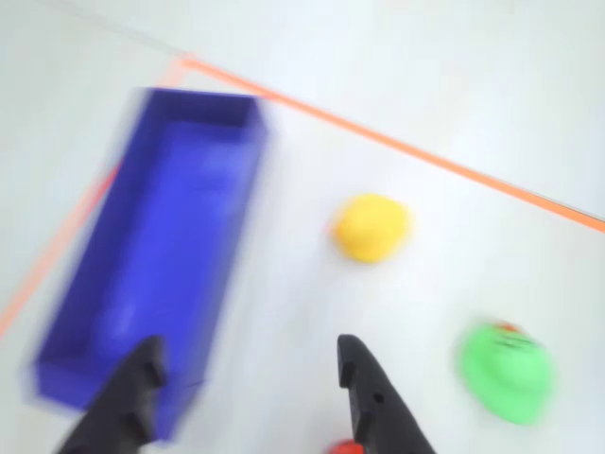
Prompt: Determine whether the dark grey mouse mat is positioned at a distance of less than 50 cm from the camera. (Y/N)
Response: Not in this picture.

Prompt: Could you estimate how far the yellow duck is from the camera?
Response: About 26.8 cm.

Prompt: The spot at pixel (x=233, y=153) is it farther from camera than the spot at pixel (x=485, y=322)? (Y/N)
Response: Y.

